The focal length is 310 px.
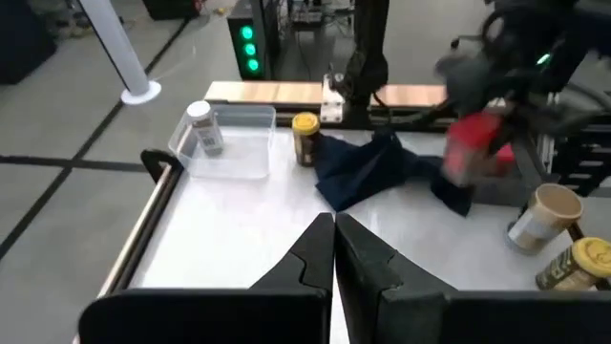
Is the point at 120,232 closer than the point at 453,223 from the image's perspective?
No

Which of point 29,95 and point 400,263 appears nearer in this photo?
point 400,263

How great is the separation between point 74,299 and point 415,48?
2.695 m

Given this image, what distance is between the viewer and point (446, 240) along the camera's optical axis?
20.42 inches

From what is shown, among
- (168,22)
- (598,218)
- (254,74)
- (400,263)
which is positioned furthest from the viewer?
(168,22)

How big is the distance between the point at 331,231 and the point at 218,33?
3.244m

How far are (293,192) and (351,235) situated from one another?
520 mm

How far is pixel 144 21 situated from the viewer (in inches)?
125.01

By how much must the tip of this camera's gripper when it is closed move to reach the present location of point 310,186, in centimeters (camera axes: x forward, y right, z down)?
(50.0, -0.4, 0.4)

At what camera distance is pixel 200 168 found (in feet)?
2.123

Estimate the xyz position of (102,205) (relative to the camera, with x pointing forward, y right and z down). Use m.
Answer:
(1.662, -1.110, 0.167)

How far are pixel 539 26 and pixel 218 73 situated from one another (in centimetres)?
246.2

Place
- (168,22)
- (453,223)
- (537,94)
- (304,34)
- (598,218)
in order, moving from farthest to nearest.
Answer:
(168,22) → (304,34) → (598,218) → (453,223) → (537,94)

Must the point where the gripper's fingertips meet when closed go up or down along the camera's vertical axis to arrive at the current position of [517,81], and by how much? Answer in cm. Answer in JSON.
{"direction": "up", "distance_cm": 12.2}

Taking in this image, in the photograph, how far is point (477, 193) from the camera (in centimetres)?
54.0

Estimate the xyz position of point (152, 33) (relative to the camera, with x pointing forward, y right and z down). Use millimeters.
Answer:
(2995, -1517, -1377)

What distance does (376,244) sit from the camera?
0.261 feet

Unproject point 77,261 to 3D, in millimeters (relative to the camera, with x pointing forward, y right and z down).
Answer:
(1456, -1093, 411)

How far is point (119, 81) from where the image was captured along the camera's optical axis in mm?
2461

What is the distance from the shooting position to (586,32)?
0.912 feet

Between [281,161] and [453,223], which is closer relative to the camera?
[453,223]

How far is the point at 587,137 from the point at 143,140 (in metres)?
2.134

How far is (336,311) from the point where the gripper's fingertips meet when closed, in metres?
0.393

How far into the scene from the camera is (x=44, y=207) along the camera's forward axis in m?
1.673

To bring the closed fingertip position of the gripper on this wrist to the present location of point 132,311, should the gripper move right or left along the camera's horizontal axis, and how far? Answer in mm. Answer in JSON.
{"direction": "left", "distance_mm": 30}

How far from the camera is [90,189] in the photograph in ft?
5.713

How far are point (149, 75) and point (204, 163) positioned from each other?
2.274 metres
